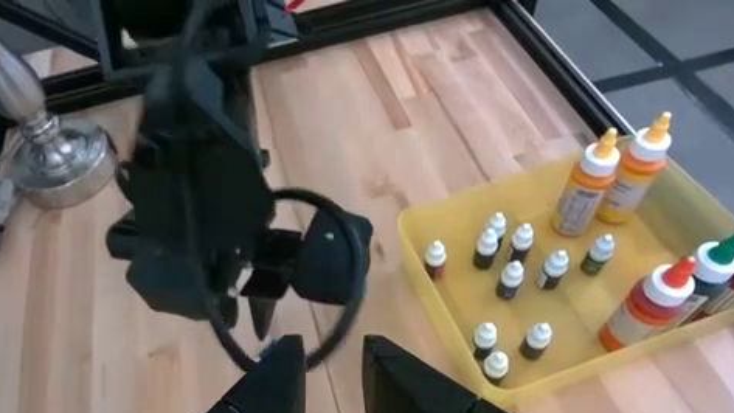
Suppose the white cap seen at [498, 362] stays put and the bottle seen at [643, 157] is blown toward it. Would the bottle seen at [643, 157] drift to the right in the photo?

No

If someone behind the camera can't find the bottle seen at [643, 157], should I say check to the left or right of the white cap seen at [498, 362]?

Right

